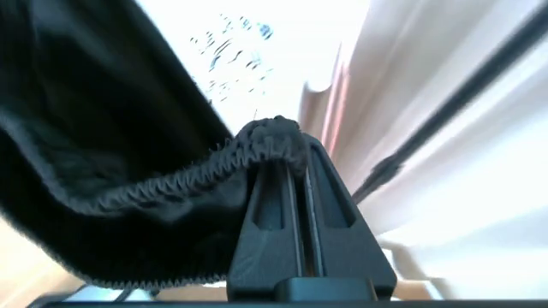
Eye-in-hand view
<question>how far away is the spot at (470, 227) from the camera in this shot</question>
<answer>roughly 27.8 inches</answer>
<question>Find the distance between the spot at (383, 51) and the camera.</question>
<answer>roughly 23.6 inches</answer>
<question>The spot at (509, 26) vs the spot at (489, 76): is the first one farther from the camera?</question>
<answer>yes</answer>
<question>In this picture, how far from the camera is the spot at (429, 290)?</question>
<answer>roughly 44.1 inches</answer>
<question>Work out how far the spot at (398, 228) is from the camera's viewpoint.</question>
<answer>roughly 36.3 inches</answer>
<question>How far apart are the spot at (470, 227) and the spot at (509, 26) in real space, point to point?</question>
<answer>roughly 20.7 inches</answer>
<question>Please tell me the depth of the spot at (470, 187) as seen from the camera.</question>
<answer>roughly 24.5 inches</answer>
